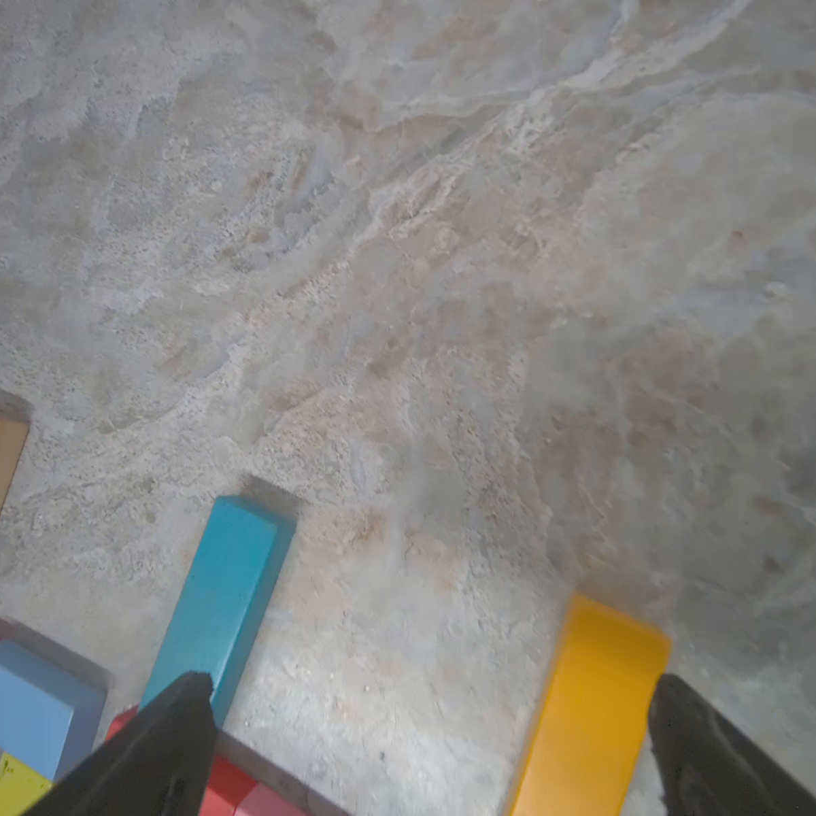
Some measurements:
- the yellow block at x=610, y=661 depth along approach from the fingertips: 3 cm
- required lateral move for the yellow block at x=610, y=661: right
